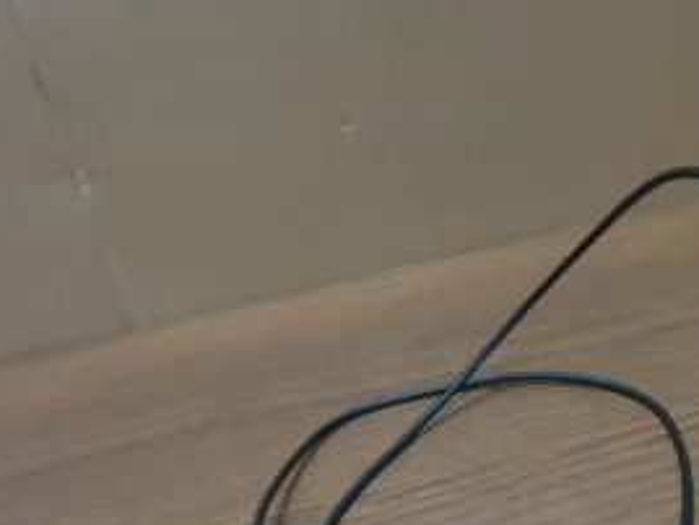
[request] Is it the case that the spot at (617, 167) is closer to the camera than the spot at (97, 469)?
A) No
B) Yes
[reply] A
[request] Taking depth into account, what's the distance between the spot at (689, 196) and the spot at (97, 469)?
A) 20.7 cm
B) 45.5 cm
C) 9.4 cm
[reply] B
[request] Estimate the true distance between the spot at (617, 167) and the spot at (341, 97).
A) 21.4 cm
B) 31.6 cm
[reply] A
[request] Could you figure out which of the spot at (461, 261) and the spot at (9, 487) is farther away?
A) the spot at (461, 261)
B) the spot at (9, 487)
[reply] A
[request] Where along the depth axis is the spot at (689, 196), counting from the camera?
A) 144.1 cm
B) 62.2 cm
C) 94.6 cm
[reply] B
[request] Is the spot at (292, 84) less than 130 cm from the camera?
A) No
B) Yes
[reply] B
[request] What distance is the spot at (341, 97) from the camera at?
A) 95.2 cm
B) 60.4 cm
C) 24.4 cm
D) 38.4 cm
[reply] B
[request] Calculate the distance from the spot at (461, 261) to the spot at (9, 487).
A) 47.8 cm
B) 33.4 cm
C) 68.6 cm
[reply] B
